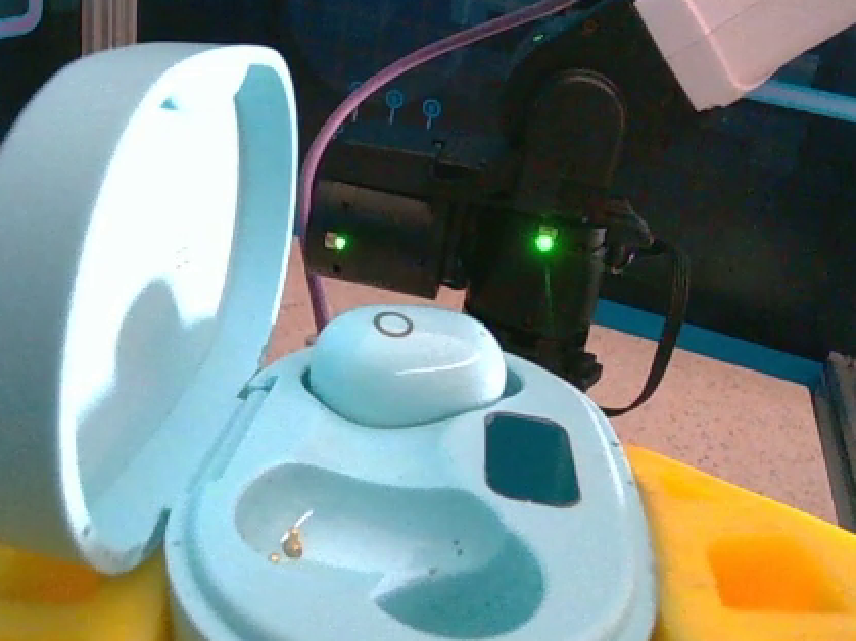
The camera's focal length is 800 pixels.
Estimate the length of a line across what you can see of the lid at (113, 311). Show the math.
Real span ≈ 4.6 cm
Edge pixels: (62, 555), (170, 43)
Span in the image = √((170 - 62)² + (555 - 43)²) = 523 px
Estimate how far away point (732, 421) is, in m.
0.563
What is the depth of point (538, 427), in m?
0.087
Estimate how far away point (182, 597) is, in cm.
6.5
